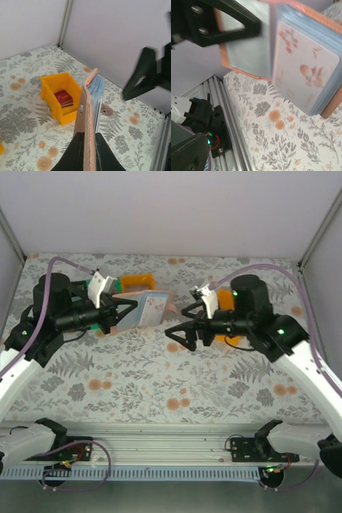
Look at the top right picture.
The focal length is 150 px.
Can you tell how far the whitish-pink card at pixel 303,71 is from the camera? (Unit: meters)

0.122

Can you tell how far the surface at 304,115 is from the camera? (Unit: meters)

0.446

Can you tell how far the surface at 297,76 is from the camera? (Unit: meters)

0.132

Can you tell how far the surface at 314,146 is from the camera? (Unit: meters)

0.384

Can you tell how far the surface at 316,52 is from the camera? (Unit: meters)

0.102

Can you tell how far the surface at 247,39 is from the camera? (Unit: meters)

0.154

